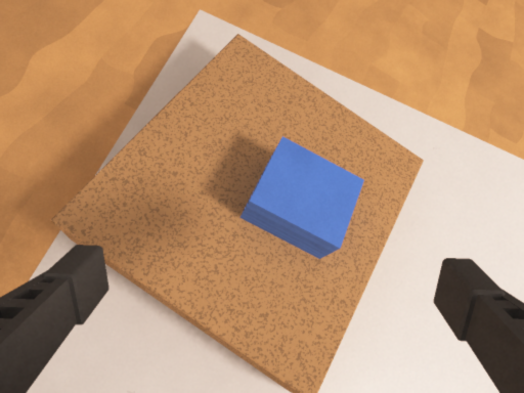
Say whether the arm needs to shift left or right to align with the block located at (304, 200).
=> right
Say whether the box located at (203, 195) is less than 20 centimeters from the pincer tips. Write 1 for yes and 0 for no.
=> 1
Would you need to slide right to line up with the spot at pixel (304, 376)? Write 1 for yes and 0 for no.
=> 1
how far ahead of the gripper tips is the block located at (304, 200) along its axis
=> about 6.9 centimeters
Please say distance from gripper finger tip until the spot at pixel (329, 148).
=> about 12.5 centimeters
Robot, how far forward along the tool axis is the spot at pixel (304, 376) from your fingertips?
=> about 3.7 centimeters
